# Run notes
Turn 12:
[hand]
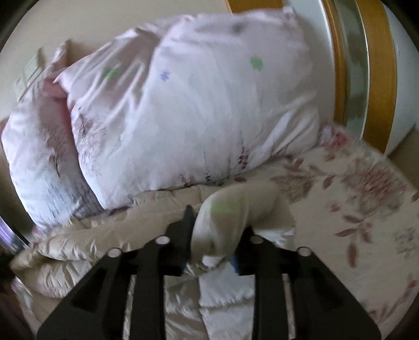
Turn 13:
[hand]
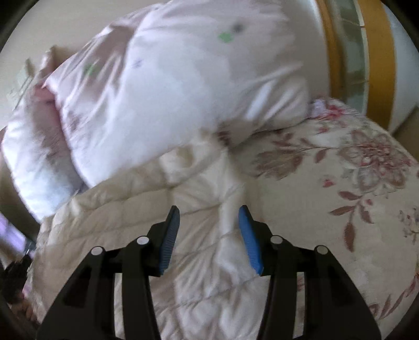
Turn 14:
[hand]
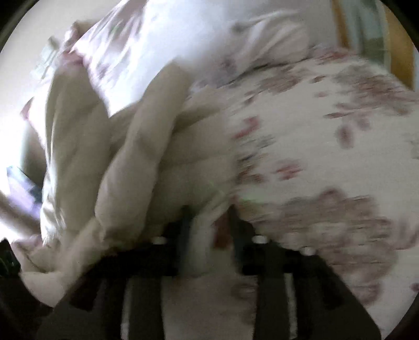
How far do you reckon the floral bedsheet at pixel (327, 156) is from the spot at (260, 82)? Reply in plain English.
The spot at (260, 82) lies at a distance from the floral bedsheet at pixel (327, 156) of about 21.4 centimeters.
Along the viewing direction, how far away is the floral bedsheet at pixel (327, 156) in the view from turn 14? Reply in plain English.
The estimated depth of the floral bedsheet at pixel (327, 156) in the view from turn 14 from the camera is 14.1 centimeters.
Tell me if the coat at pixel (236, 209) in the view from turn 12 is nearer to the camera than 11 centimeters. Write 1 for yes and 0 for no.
1
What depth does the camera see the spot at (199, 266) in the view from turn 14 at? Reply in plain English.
The spot at (199, 266) in the view from turn 14 is at a depth of 12.8 centimeters.
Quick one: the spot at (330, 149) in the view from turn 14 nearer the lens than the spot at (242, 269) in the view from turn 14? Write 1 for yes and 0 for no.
0
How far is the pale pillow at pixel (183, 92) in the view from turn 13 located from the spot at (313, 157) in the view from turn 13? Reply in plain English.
A straight line from the pale pillow at pixel (183, 92) in the view from turn 13 to the spot at (313, 157) in the view from turn 13 would be 22.4 centimeters long.
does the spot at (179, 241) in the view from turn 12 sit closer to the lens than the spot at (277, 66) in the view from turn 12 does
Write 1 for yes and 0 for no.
1
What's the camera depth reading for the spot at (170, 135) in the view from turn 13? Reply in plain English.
The spot at (170, 135) in the view from turn 13 appears at a camera distance of 23.5 centimeters.
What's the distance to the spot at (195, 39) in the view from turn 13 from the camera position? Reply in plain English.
The spot at (195, 39) in the view from turn 13 has a depth from the camera of 17.2 centimeters.
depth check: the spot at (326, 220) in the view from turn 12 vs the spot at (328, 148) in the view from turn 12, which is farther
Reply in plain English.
Of the spot at (326, 220) in the view from turn 12 and the spot at (328, 148) in the view from turn 12, the more remote from the camera is the spot at (328, 148) in the view from turn 12.
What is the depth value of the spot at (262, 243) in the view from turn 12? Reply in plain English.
The estimated depth of the spot at (262, 243) in the view from turn 12 from the camera is 7.4 centimeters.
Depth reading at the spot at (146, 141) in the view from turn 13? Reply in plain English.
From where the picture was taken, the spot at (146, 141) in the view from turn 13 is about 23.7 centimeters away.
